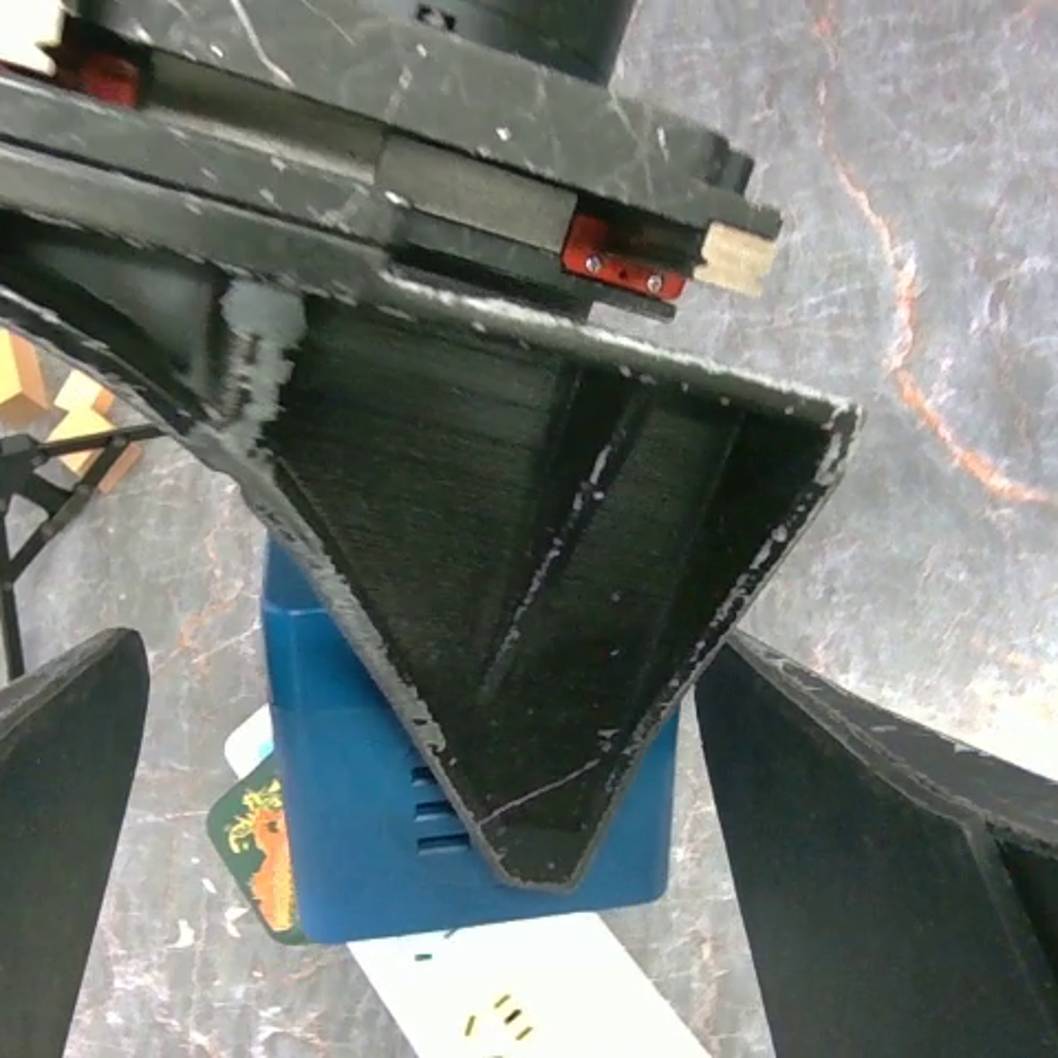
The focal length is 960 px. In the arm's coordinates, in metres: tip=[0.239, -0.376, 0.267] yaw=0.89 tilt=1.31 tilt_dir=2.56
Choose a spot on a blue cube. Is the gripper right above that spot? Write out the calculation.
Blue cube: pixel (391, 869)
Going straight down, the gripper lands at: (417, 650)
Gap right in the image ≈ -0.003 m
Gap up in the image ≈ -0.032 m
Image right, in the arm's axes = (cos(yaw), sin(yaw)) = (cos(0.89), sin(0.89)) = (0.629, 0.777)
Image up, in the arm's axes = (-sin(yaw), cos(yaw)) = (-0.777, 0.629)
Move = gap right · image right + gap up · image up = -0.003 · (0.629, 0.777) + (-0.032) · (-0.777, 0.629) = (0.023, -0.022) m
New position = tip + move = (0.239, -0.376) + (0.023, -0.022) = (0.262, -0.398) m
Length of the move = √(0.023² + (-0.022)²) = 0.032 m
Lined up (within 0.02 m)? 0.032 ≥ 0.02, so no
